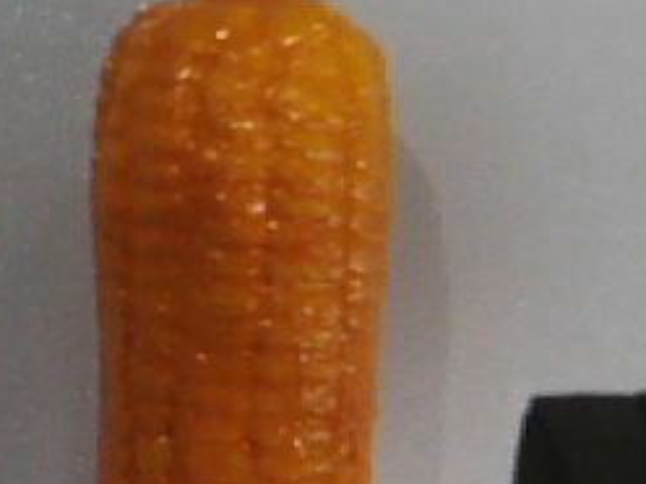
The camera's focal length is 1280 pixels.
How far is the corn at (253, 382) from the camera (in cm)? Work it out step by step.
True size ≈ 3.7 cm
Opposite edges: (102, 382), (373, 382)
Apparent size = 373 - 102 = 271 px
Depth = focal length · true size / apparent size = 1280 · 3.7 / 271 = 17.5 cm
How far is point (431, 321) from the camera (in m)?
0.21
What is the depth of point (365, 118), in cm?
17.7
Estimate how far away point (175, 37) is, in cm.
17.8
